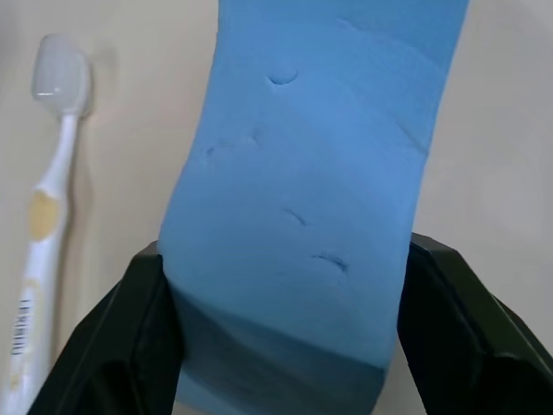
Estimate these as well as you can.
depth at the spot at 87,331: 6 cm
camera-to-spot at 320,148 distance: 7 cm
viewer distance to the spot at 168,403: 7 cm
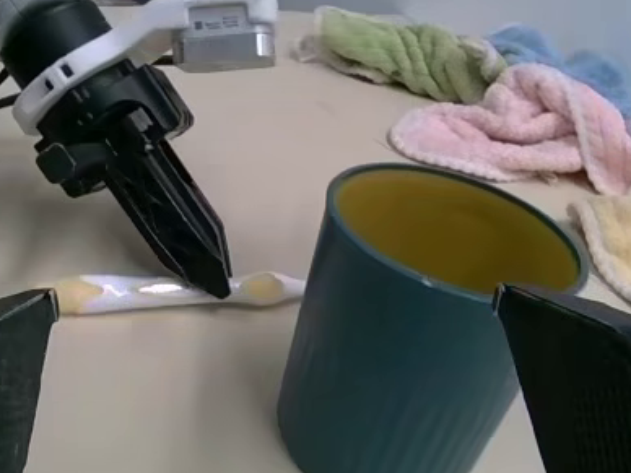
depth at the spot at 477,410: 20 cm
camera-to-spot at 335,262 distance: 20 cm
viewer distance to the spot at 181,283: 29 cm
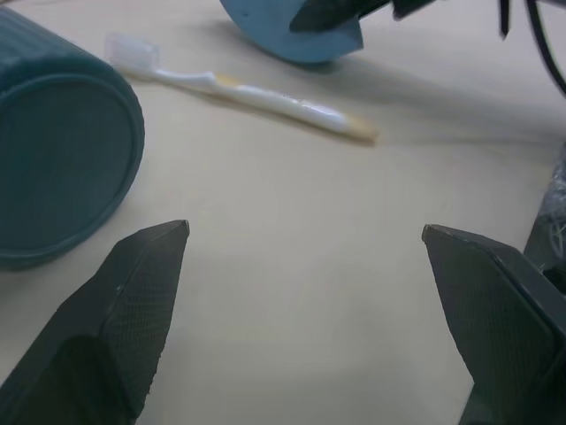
depth at the spot at 59,100: 9 cm
camera-to-spot at 489,240 distance: 8 cm
viewer distance to the spot at 340,54: 27 cm
